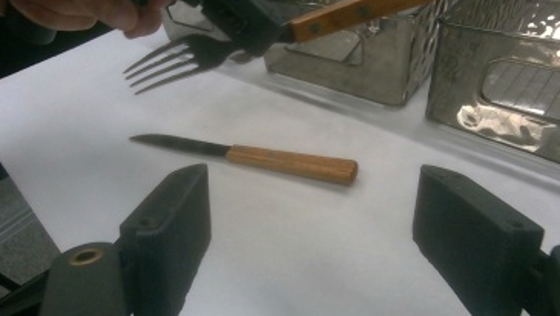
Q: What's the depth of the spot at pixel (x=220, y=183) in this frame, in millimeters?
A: 245 mm
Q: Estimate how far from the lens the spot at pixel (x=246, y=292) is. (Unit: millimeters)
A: 181 mm
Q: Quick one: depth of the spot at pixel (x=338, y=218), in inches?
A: 8.1 in
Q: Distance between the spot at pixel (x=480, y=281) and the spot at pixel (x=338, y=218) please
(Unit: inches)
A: 5.3 in
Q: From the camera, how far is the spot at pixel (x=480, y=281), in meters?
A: 0.073 m
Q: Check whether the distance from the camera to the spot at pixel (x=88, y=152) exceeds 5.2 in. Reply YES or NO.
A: YES
